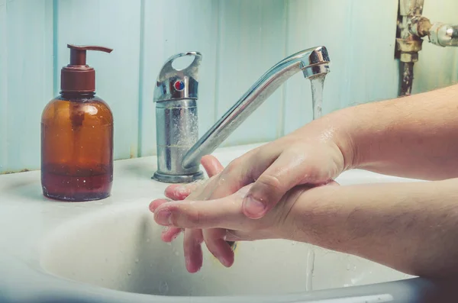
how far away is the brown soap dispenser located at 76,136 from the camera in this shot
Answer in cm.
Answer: 99.5 centimeters
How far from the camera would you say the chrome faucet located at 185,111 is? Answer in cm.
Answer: 109.3 centimeters
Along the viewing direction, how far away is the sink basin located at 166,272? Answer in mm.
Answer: 1027 millimeters
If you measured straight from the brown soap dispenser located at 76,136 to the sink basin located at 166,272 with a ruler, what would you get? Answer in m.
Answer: 0.165 meters
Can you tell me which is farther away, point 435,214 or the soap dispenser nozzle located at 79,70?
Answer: the soap dispenser nozzle located at 79,70
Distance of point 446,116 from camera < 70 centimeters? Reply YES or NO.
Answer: NO
